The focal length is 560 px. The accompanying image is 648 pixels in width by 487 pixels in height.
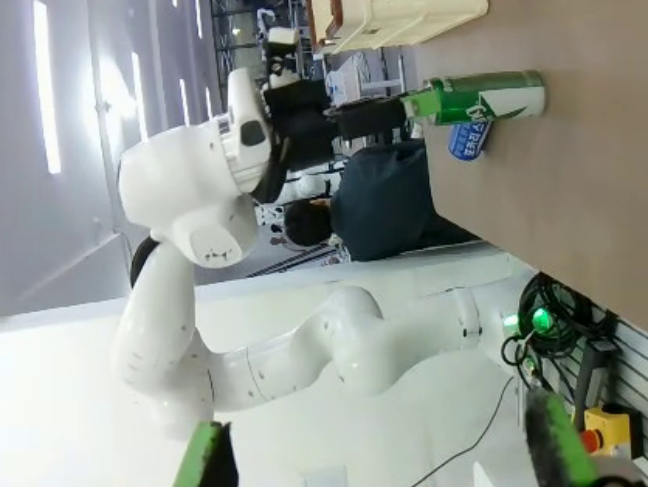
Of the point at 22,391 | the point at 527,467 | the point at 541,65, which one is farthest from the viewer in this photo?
the point at 22,391

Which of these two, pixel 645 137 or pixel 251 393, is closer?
pixel 645 137

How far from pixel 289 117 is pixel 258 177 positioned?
6.8 centimetres

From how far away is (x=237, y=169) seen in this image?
54.2cm

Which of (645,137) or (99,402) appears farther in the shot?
(99,402)

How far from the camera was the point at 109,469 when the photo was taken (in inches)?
80.53

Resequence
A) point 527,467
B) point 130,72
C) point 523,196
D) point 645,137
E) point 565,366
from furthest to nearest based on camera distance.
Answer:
point 130,72 → point 527,467 → point 565,366 → point 523,196 → point 645,137

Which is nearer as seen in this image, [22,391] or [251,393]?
[251,393]

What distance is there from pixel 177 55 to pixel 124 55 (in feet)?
4.91

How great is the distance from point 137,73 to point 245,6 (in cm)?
231.8

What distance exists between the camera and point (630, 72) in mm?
407

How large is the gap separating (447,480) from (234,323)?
1.07 metres

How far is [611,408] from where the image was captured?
28.33 inches

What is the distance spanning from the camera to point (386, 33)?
31.27 inches

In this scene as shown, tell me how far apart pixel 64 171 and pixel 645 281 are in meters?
3.57

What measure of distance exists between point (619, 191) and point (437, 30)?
1.656 ft

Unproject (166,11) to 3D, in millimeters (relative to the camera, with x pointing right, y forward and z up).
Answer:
(-1766, 5591, 2525)

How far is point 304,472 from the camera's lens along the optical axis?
204.0 cm

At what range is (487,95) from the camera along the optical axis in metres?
0.57

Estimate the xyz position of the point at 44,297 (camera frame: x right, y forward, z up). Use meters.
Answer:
(-1.623, 2.929, -0.292)

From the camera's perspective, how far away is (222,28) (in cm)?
657.8

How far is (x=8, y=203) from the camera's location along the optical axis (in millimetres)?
2599

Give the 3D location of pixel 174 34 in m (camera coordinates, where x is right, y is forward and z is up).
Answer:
(-1.735, 5.885, 2.355)
